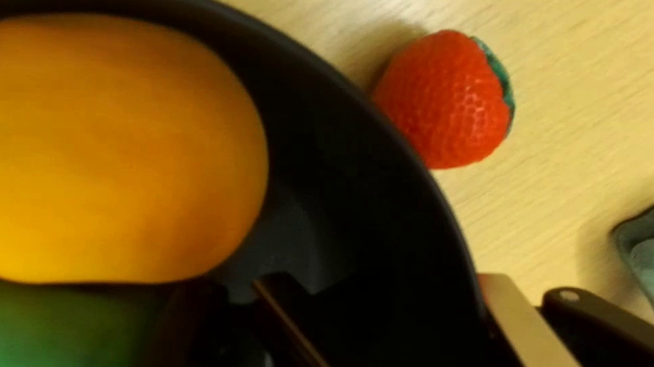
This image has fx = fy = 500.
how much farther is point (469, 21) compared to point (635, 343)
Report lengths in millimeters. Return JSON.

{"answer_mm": 78}

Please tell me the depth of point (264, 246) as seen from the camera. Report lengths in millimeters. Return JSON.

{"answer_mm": 185}

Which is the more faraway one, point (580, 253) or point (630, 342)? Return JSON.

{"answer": "point (580, 253)"}

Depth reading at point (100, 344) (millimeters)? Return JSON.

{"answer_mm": 110}

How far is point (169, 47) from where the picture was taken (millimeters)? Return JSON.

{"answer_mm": 103}

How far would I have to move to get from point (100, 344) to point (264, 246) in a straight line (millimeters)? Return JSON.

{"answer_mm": 81}

